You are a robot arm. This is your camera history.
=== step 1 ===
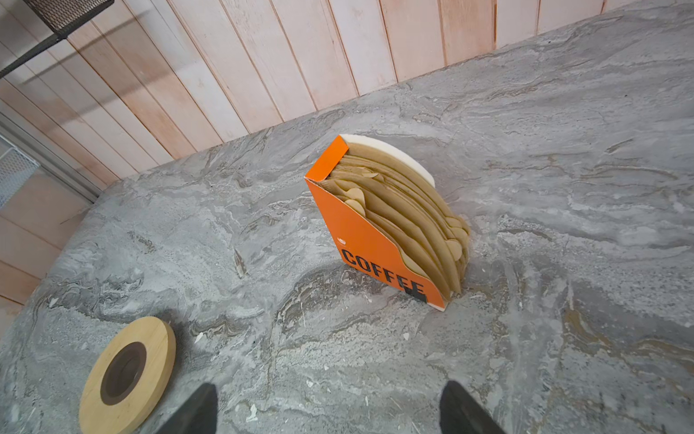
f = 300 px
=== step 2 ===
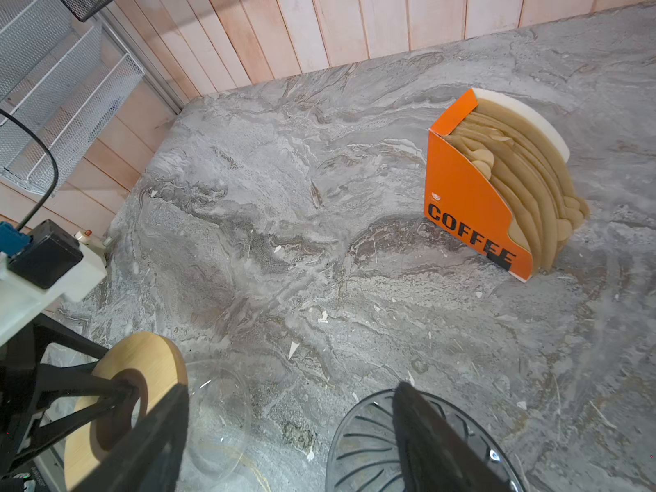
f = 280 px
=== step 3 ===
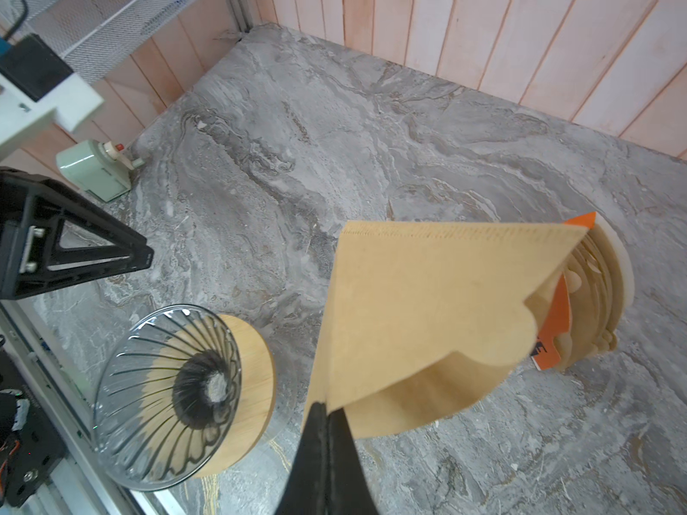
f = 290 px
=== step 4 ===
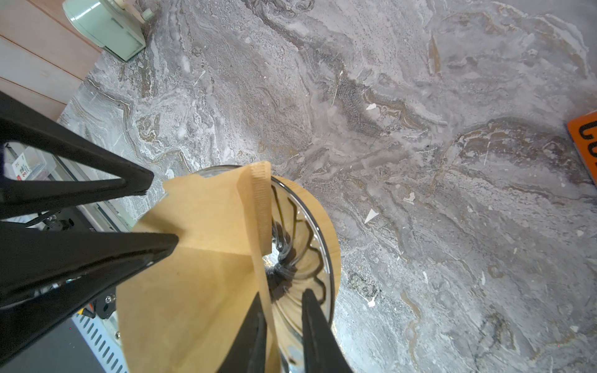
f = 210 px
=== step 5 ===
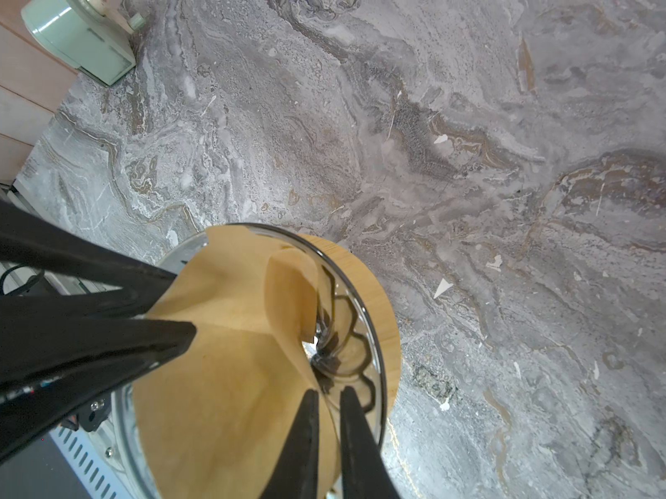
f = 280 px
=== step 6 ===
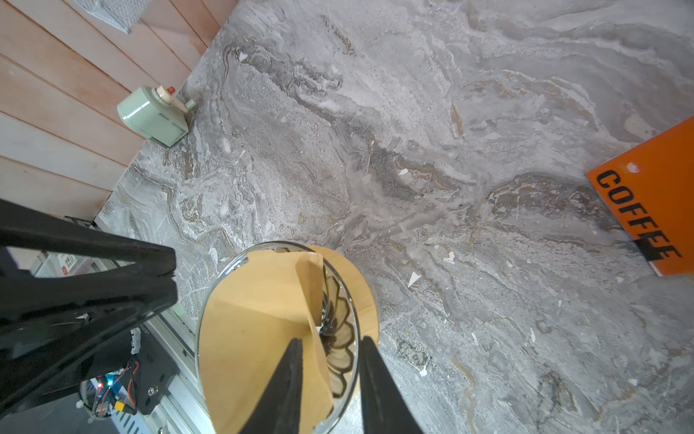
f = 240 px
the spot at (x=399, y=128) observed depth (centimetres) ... 34.9
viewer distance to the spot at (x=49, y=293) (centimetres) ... 8.3
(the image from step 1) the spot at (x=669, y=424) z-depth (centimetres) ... 18.1
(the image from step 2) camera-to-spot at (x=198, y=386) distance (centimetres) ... 33.2
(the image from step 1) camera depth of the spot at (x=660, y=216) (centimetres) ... 24.8
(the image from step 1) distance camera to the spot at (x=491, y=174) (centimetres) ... 32.6
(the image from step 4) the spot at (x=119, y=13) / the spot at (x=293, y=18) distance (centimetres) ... 27.2
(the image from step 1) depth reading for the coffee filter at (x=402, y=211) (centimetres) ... 24.2
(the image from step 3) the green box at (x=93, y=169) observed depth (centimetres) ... 43.3
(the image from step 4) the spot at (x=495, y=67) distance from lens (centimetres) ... 24.7
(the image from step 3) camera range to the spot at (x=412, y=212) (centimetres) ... 43.1
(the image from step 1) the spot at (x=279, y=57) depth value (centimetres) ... 47.8
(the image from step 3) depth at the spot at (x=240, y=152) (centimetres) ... 50.7
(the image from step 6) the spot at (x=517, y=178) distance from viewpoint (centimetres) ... 29.1
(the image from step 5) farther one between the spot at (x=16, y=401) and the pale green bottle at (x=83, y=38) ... pale green bottle at (x=83, y=38)
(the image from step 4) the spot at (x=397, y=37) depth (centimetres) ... 27.8
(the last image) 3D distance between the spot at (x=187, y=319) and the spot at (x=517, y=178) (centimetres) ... 48.7
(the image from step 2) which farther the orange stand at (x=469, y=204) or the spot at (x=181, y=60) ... spot at (x=181, y=60)
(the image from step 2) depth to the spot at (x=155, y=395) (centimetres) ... 19.9
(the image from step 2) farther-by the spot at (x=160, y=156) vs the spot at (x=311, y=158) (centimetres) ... 18.8
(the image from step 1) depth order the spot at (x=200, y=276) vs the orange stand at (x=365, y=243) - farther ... spot at (x=200, y=276)
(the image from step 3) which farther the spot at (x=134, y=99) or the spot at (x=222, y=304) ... spot at (x=134, y=99)
